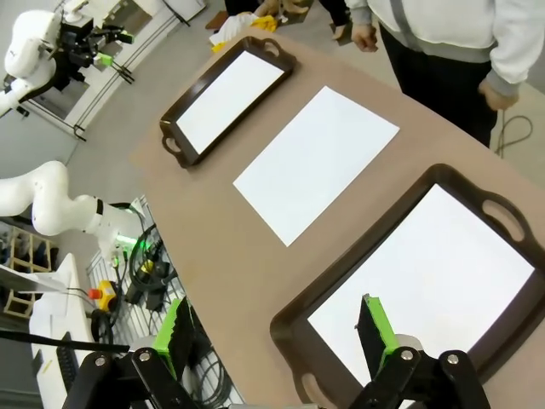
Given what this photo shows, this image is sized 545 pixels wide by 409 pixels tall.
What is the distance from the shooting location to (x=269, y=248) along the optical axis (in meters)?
0.560

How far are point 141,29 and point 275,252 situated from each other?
423.6cm

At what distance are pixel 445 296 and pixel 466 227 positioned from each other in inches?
4.20

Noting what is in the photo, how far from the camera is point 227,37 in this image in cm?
237.7

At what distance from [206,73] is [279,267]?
25.37 inches

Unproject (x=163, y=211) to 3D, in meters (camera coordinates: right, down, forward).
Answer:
(-0.280, -0.004, 0.754)

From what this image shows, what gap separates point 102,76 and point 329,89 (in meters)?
4.145

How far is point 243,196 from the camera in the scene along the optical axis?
636 mm

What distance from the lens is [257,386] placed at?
0.471 metres

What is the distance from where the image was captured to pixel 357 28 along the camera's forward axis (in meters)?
0.720

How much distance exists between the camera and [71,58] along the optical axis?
50.6cm

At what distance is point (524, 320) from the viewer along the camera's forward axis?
30.1 centimetres

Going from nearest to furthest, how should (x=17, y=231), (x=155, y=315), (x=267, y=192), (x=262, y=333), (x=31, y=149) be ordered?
1. (x=262, y=333)
2. (x=267, y=192)
3. (x=155, y=315)
4. (x=17, y=231)
5. (x=31, y=149)

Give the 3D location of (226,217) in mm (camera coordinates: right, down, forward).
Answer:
(-97, 10, 637)

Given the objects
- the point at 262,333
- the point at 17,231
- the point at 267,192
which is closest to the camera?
the point at 262,333

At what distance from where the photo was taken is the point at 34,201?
663 millimetres

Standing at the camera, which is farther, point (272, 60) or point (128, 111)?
point (128, 111)

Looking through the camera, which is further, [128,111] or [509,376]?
[128,111]

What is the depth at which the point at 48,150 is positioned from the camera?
3596 mm

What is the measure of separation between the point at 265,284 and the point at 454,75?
0.611 meters

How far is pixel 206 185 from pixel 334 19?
1860 millimetres

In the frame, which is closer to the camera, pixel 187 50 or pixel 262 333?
pixel 262 333

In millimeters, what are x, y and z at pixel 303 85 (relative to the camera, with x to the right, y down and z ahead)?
(70, -295, 668)
